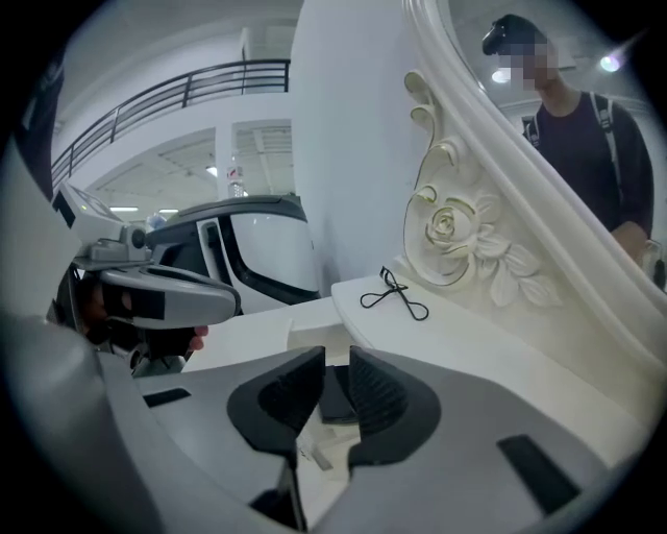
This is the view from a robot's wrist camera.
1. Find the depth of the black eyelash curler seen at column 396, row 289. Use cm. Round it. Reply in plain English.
The range from the camera to the black eyelash curler seen at column 396, row 289 is 21 centimeters.
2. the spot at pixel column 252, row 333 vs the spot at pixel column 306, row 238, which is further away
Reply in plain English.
Comparing the spot at pixel column 306, row 238 and the spot at pixel column 252, row 333, the more distant object is the spot at pixel column 306, row 238.
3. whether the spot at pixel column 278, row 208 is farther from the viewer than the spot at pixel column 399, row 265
Yep.
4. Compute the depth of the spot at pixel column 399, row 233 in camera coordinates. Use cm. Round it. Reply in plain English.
Judging by eye, the spot at pixel column 399, row 233 is 31 centimeters from the camera.
